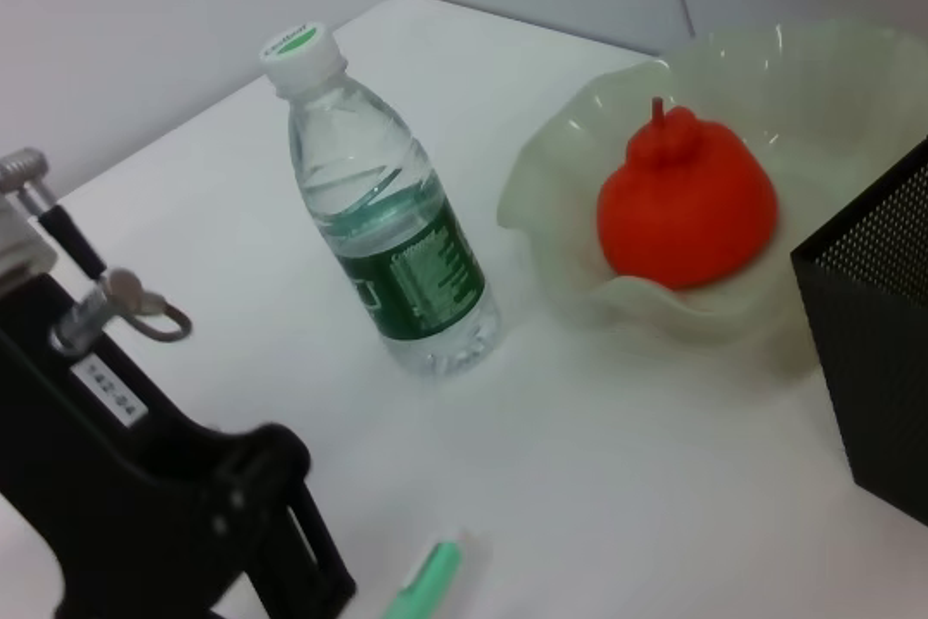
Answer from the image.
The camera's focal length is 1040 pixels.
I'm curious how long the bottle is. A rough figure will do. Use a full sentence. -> The estimate for the length of the bottle is 18 cm.
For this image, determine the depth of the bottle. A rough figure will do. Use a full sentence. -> Seen from the camera, the bottle lies at a depth of 46 cm.
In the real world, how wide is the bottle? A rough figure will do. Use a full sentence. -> The bottle has a width of 6 cm.
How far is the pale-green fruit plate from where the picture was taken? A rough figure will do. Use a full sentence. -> The photo places the pale-green fruit plate at a depth of 48 cm.
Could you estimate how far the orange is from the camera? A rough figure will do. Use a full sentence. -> The orange has a depth from the camera of 47 cm.
